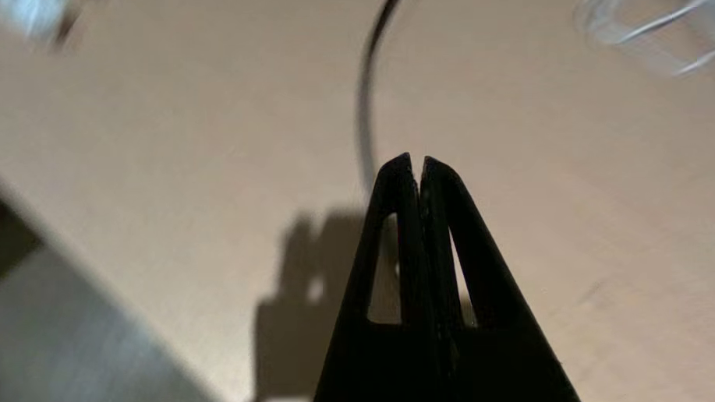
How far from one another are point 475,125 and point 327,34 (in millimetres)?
116

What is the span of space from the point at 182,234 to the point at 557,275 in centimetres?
20.7

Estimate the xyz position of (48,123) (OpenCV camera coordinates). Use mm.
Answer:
(-178, -45, 295)

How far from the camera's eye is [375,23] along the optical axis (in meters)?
0.34

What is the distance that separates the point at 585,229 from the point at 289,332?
0.18 m

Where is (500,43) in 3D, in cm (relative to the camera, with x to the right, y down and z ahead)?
(9.9, -10.9, 34.3)

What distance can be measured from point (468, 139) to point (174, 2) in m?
0.21

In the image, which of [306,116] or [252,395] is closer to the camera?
[252,395]

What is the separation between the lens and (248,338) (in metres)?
0.26

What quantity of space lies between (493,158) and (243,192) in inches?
5.91

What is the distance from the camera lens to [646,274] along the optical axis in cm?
28.3

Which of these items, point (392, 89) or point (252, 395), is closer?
point (252, 395)

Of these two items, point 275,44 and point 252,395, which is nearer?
point 252,395

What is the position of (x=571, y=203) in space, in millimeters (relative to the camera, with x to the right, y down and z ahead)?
(128, 2, 298)

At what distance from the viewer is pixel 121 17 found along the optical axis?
328 millimetres

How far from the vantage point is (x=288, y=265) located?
0.27 meters

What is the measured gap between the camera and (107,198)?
0.28 m

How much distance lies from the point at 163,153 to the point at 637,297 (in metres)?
0.28

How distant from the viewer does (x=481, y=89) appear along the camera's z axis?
0.33 m

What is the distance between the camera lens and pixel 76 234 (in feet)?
0.89

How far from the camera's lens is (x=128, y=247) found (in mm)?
270
